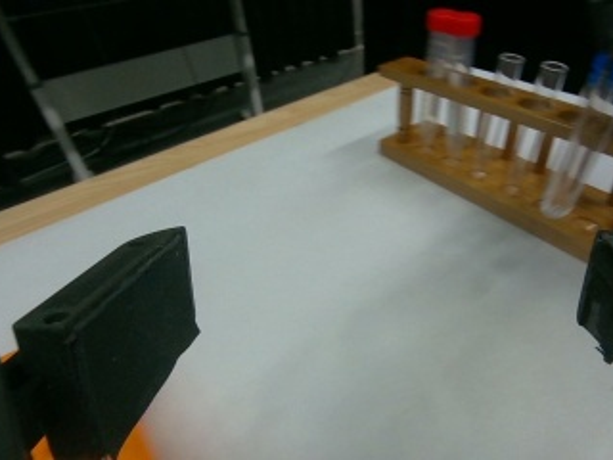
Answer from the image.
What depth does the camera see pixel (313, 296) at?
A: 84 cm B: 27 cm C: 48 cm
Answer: B
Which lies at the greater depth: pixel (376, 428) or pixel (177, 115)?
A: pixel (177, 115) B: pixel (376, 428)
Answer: A
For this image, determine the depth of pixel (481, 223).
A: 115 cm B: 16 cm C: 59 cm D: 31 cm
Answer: D
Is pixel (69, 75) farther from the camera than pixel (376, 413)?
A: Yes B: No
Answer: A
